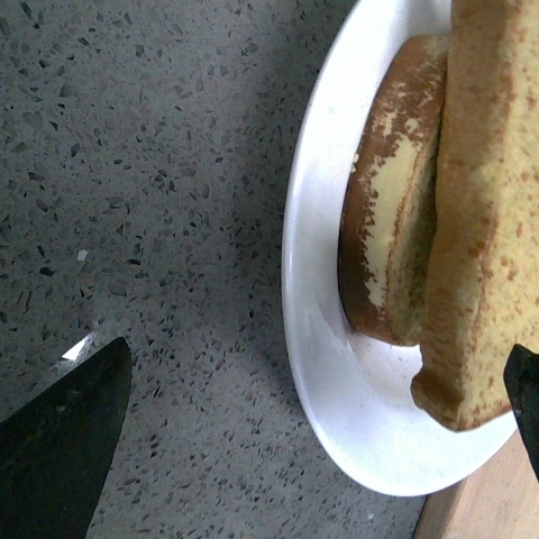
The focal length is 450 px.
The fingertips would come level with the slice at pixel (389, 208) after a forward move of 1.4 in.
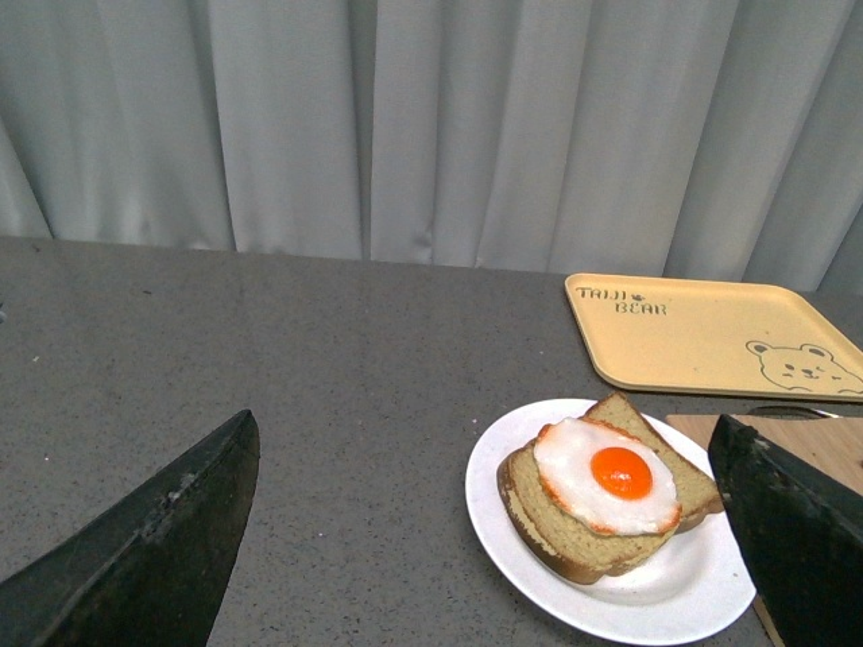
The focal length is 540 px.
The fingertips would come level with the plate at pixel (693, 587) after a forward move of 5.3 in.
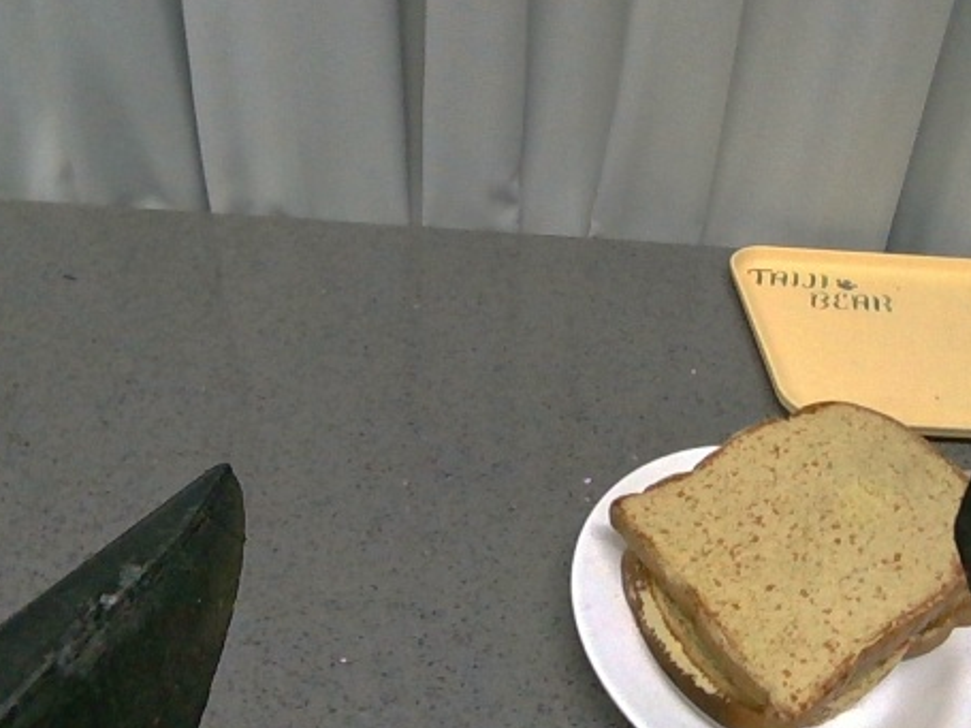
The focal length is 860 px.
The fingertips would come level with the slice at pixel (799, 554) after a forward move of 7.3 in.
